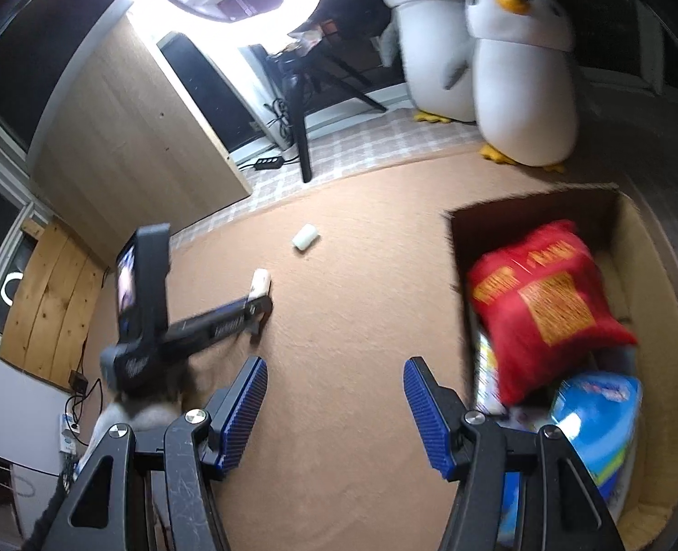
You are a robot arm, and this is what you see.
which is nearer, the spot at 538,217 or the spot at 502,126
the spot at 538,217

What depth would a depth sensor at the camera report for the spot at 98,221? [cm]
49.8 cm

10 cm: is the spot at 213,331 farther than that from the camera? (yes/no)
yes

